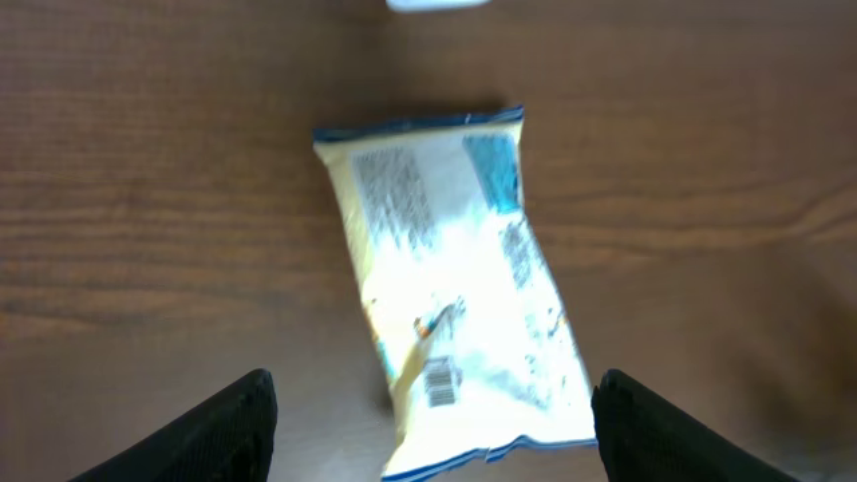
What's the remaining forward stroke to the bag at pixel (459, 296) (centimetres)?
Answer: Around 13.6 cm to go.
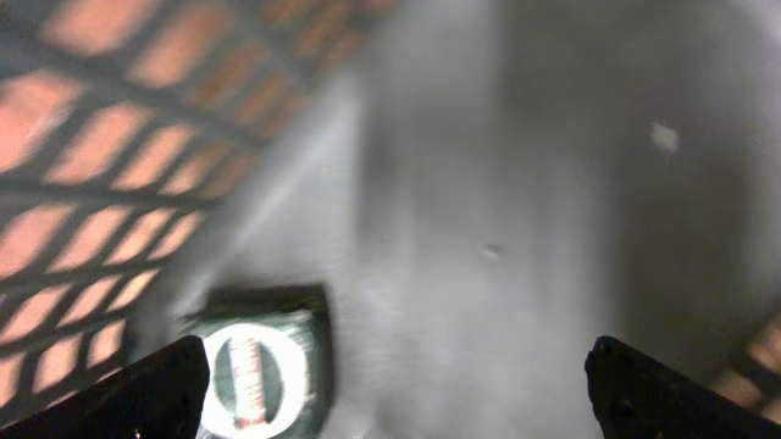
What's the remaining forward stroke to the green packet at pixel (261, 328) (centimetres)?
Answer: Around 7.7 cm to go.
